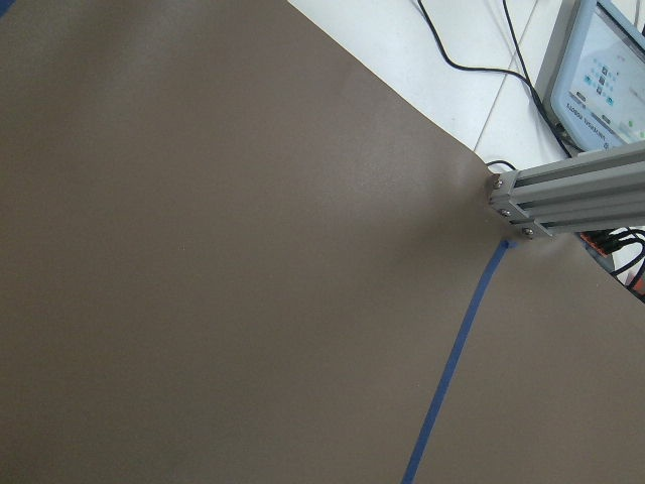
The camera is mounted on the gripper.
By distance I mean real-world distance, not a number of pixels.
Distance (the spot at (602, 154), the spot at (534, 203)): 6.8cm
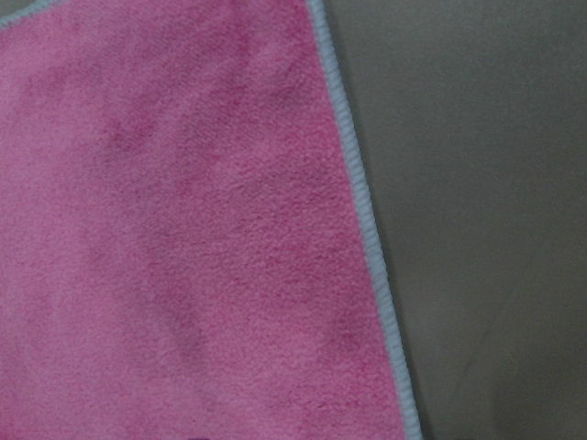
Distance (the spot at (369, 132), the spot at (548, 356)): 9.8cm
